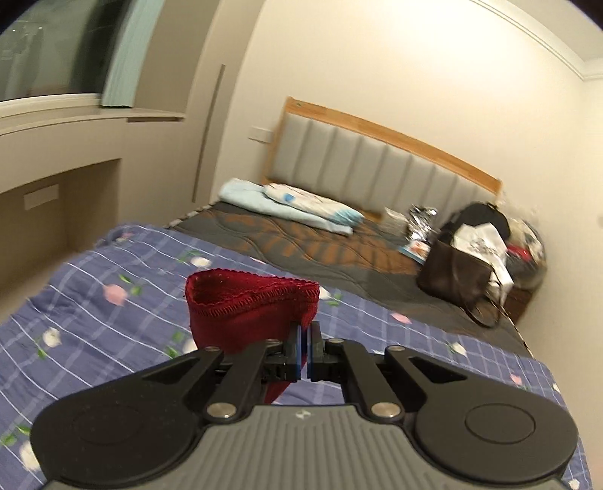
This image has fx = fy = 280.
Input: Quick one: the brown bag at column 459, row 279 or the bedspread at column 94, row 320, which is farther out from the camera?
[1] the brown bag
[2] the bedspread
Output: [1] the brown bag
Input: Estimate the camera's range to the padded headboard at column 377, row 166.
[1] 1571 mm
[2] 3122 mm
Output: [1] 1571 mm
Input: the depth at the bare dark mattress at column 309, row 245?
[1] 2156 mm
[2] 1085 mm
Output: [2] 1085 mm
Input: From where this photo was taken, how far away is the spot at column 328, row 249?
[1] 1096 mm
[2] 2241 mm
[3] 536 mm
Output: [1] 1096 mm
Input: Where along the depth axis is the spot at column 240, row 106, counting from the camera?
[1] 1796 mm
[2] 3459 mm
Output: [1] 1796 mm
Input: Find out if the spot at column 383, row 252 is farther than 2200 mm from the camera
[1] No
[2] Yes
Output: [1] No
